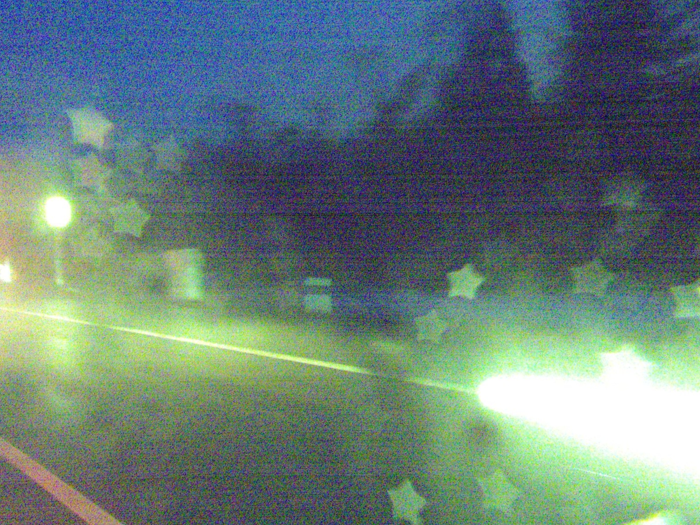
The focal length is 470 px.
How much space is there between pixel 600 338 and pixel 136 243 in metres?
25.4

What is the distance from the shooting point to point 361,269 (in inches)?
697

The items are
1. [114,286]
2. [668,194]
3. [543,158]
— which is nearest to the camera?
[668,194]

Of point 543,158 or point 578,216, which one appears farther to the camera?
point 543,158

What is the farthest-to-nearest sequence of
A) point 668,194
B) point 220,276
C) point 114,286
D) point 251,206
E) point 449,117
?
point 114,286
point 251,206
point 220,276
point 668,194
point 449,117

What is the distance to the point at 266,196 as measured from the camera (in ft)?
84.1

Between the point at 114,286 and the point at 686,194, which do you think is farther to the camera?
the point at 114,286

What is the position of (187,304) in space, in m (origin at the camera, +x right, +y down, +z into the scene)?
(-5.78, 1.46, 16.16)

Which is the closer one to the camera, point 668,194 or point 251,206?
point 668,194

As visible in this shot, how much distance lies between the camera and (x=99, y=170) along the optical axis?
75.6 m

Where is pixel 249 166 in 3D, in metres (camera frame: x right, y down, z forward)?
(-7.43, -6.85, 33.77)

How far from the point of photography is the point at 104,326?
10.2m

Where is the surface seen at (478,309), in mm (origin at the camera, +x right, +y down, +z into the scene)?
(3577, 1296, 13524)

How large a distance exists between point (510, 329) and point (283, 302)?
915cm

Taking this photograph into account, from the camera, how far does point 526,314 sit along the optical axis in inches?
503

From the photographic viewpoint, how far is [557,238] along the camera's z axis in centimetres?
1583

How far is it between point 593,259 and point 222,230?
14.9 m

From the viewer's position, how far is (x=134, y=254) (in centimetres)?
2809

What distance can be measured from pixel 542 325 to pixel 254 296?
10.7 meters

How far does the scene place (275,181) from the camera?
93.1ft

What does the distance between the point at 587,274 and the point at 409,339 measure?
5.61 meters

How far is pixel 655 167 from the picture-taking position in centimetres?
1595

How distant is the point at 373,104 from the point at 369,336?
1598 cm
